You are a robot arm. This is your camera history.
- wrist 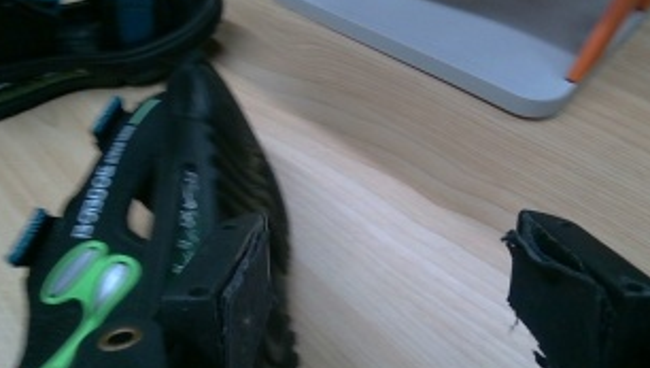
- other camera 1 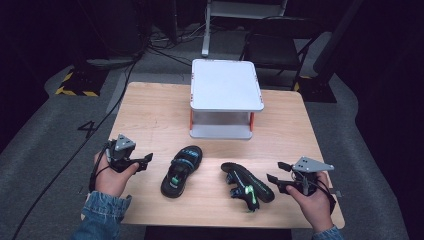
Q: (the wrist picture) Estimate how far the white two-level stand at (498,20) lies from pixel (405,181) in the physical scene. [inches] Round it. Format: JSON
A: {"estimate_in": 6}
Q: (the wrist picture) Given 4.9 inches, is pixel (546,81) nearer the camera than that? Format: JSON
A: {"estimate": false}
